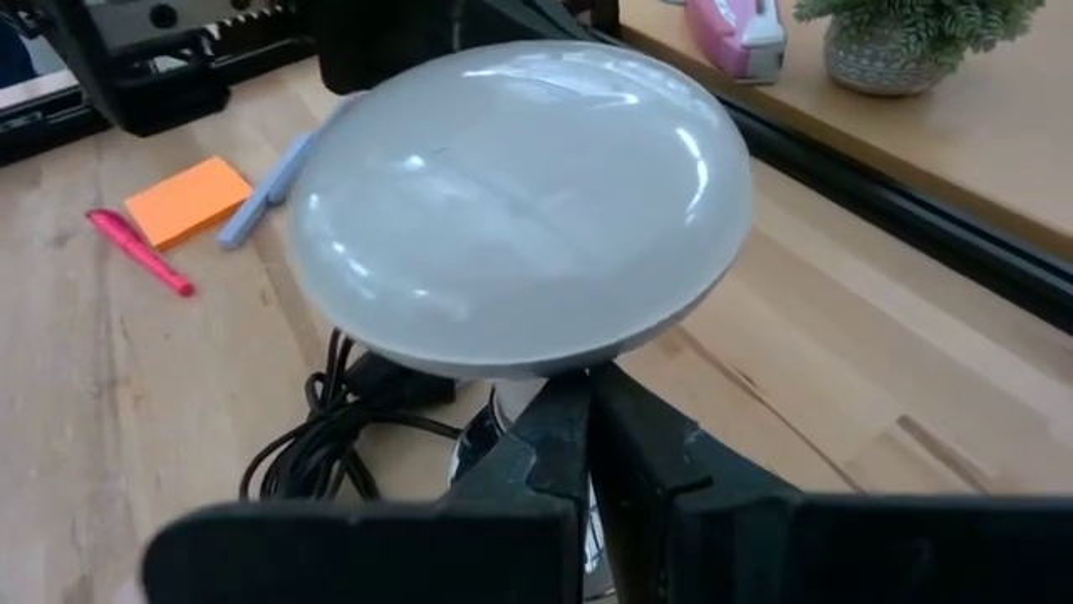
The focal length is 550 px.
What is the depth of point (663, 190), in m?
0.106
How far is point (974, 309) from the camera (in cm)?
27.2
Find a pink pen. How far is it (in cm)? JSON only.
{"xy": [106, 218], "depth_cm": 38.3}
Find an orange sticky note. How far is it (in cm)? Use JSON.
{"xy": [188, 202], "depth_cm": 39.0}
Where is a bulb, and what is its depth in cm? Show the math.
Position in the image: (520, 202)
Endpoints: (290, 209), (750, 209)
Size in pixels = 750 - 290 = 460 px
Real size ≈ 9.3 cm
Depth = focal length * real size / size in pixels = 550 * 9.3 / 460 = 11.1 cm
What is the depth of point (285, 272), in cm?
34.3
